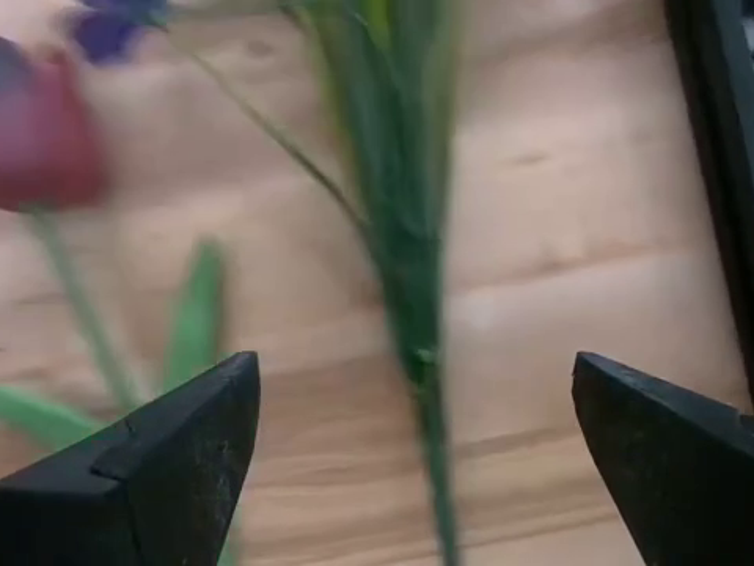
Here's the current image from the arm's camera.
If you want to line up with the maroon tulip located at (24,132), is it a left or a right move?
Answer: left
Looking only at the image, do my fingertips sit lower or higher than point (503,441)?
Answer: higher
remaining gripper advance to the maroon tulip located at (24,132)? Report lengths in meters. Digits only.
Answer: 0.044
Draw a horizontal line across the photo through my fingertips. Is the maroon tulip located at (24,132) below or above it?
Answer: above
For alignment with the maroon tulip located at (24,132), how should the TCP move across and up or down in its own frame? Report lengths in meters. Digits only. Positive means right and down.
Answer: [-0.105, -0.046]
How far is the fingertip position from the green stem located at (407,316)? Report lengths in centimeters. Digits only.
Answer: 3.5
